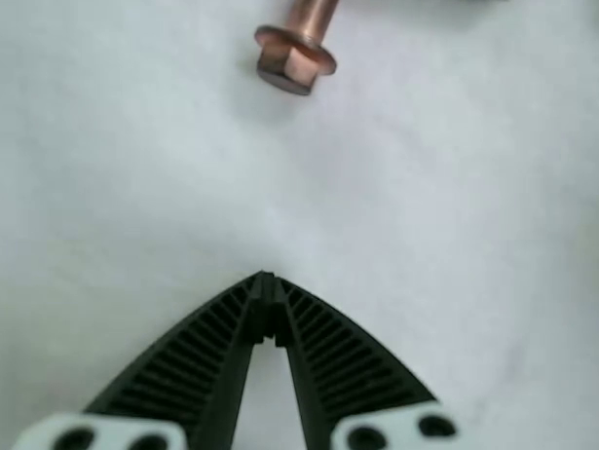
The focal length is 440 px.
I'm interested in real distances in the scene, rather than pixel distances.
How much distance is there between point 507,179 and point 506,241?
16mm

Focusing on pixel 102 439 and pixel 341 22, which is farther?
pixel 341 22

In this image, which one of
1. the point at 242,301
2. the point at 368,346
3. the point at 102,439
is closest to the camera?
the point at 102,439

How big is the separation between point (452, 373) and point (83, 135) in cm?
12.1

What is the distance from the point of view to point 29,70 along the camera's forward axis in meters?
0.120

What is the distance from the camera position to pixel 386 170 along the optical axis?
0.117 metres

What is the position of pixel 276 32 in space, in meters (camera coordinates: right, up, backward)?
(-0.005, 0.043, -0.098)

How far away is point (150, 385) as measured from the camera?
0.286ft

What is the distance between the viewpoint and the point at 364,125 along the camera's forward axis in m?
0.116

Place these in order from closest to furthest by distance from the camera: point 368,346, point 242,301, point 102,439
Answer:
point 102,439 < point 368,346 < point 242,301

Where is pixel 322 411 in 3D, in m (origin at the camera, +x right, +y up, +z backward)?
(0.004, -0.034, -0.080)

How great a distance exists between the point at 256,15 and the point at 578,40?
8.2cm

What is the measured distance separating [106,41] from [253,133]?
4.7cm

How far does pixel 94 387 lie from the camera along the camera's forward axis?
0.129 metres

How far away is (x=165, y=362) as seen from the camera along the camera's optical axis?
93 millimetres

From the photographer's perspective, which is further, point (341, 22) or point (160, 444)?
point (341, 22)

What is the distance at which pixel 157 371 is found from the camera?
0.091 metres

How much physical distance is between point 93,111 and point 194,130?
28 millimetres

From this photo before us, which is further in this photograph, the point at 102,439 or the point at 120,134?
the point at 120,134

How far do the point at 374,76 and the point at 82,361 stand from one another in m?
0.115

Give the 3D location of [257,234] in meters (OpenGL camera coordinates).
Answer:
(-0.012, -0.003, -0.121)

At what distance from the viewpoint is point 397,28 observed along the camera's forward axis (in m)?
0.113

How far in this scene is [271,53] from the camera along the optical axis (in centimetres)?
10.1
